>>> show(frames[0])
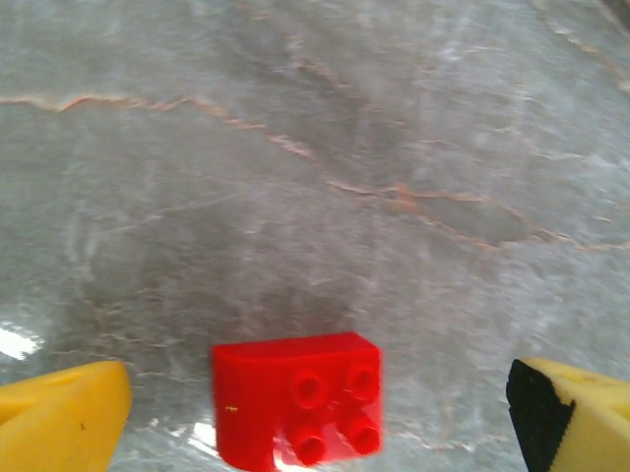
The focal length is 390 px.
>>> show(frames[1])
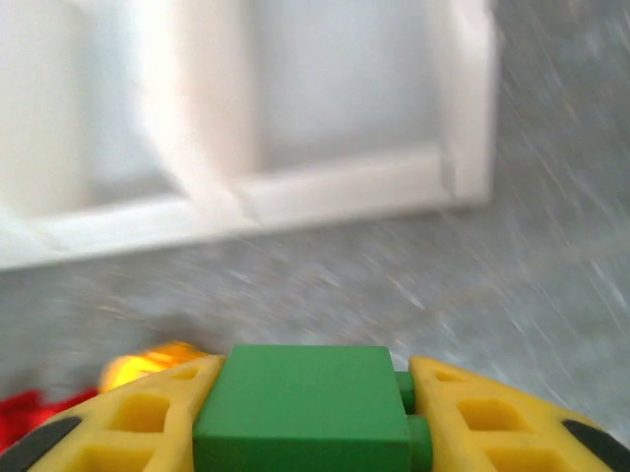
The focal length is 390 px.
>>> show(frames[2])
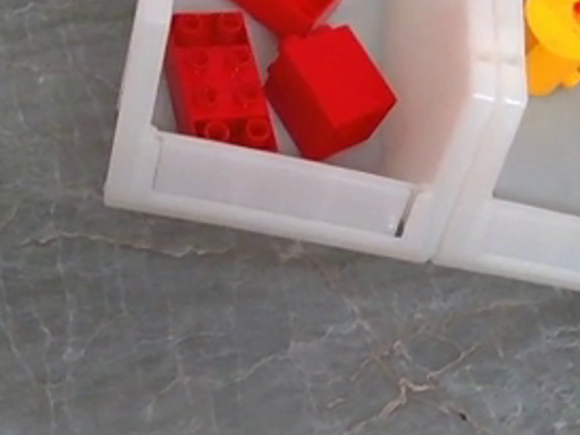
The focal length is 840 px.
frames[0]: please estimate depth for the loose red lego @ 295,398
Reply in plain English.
Roughly 10.2cm from the viewpoint.

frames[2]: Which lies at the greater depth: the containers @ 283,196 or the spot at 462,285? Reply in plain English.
The spot at 462,285.

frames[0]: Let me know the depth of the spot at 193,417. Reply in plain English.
Its depth is about 11.5cm.

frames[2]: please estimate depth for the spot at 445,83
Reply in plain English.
Somewhere near 29.9cm.

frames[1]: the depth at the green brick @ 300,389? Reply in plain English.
7.5cm from the camera.

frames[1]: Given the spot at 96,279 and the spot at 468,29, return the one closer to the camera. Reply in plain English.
Looks like the spot at 468,29.

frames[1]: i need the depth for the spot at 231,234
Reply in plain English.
22.7cm, roughly.

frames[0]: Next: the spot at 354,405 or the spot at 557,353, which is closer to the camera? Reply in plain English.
The spot at 354,405, I think.

